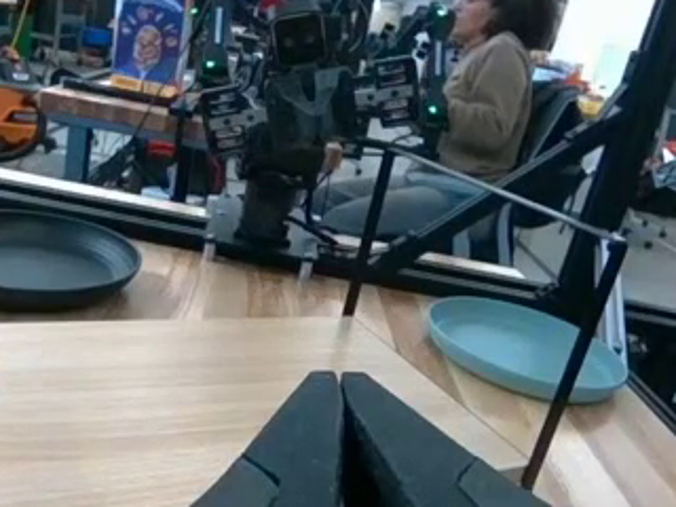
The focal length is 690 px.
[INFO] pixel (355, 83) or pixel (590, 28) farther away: pixel (590, 28)
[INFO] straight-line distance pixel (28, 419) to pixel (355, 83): 397 millimetres
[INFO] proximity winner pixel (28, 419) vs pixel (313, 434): pixel (313, 434)
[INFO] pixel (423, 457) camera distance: 75 millimetres
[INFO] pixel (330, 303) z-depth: 703 millimetres
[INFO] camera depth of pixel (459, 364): 615 millimetres
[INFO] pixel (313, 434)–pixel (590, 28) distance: 4889 millimetres
